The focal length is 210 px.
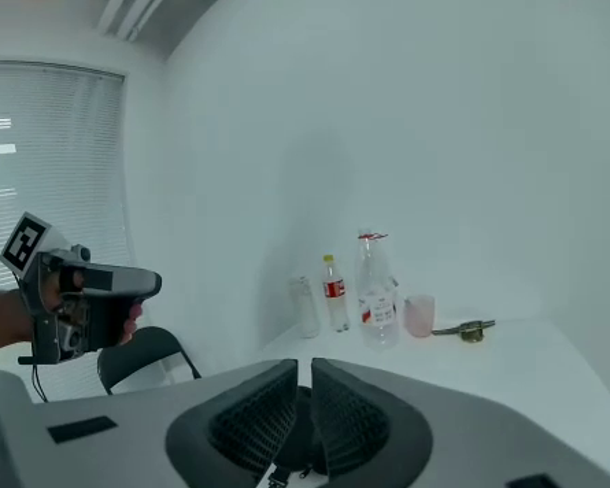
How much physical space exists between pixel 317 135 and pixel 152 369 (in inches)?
56.01

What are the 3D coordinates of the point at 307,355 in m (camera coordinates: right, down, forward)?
(0.008, 0.309, 0.525)

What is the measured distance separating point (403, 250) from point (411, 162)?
23.6cm

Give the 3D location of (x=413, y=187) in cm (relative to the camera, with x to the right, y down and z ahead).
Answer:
(28.3, -15.2, 50.1)

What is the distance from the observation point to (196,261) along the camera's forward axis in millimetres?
1015

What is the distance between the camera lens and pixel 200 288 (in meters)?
1.013

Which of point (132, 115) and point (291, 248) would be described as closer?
point (291, 248)

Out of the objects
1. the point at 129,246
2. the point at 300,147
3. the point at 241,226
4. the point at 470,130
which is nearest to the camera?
the point at 470,130

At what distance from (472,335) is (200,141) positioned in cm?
131.3

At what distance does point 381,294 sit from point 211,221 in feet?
2.648

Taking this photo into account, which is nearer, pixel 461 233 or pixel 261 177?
pixel 461 233

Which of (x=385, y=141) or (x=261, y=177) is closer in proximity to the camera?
(x=385, y=141)

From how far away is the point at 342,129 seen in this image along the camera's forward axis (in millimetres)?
581

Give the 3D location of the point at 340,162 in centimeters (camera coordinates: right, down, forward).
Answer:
(10.6, -24.5, 59.6)

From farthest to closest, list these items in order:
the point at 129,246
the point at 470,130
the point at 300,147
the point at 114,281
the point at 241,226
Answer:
the point at 129,246 > the point at 241,226 > the point at 300,147 > the point at 470,130 > the point at 114,281

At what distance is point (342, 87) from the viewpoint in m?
0.560

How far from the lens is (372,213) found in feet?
1.861

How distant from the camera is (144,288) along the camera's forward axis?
0.605 feet

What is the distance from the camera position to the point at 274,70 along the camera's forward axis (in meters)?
0.681

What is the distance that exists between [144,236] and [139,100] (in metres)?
0.968

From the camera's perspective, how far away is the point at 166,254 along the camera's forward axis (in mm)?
1113

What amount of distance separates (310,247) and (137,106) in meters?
1.545

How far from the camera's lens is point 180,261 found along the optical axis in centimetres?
106.9
